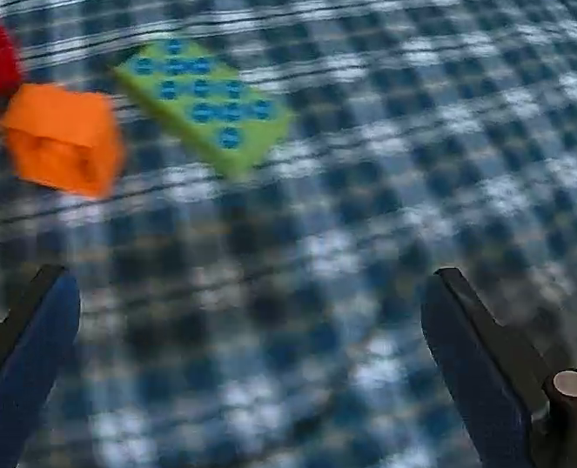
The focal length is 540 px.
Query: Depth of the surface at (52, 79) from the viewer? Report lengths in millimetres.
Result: 193 mm
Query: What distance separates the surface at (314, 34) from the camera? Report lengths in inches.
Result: 8.8 in
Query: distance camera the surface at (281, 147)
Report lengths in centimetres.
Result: 19.3 cm
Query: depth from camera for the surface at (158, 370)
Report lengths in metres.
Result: 0.150 m
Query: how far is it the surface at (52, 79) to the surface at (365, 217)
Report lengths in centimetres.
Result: 13.3 cm
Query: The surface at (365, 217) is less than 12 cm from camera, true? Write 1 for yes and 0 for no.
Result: 0
